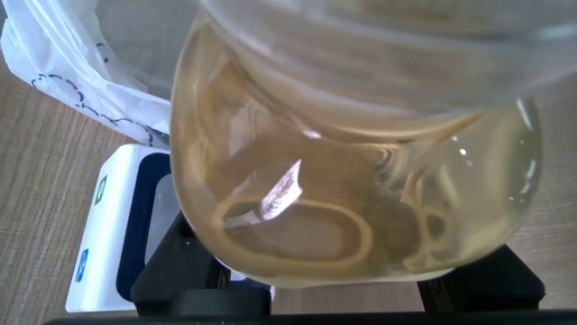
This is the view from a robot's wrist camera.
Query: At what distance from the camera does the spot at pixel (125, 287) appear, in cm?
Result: 17.0 centimetres
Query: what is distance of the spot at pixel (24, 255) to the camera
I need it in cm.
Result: 17.5 centimetres
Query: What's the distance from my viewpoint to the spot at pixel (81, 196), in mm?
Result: 206 millimetres
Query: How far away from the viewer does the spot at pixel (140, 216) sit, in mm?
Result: 189 millimetres
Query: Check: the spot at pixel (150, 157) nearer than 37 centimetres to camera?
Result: Yep
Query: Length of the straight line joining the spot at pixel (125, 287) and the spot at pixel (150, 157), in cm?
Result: 8.5 centimetres
